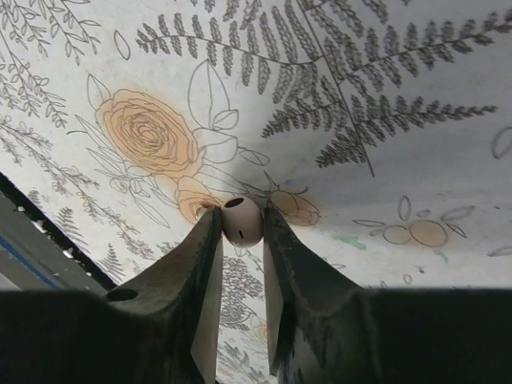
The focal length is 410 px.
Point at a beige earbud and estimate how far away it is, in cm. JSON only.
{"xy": [240, 208], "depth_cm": 14.3}
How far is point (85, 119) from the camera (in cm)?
15.4
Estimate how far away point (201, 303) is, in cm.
7.2
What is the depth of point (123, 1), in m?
0.11
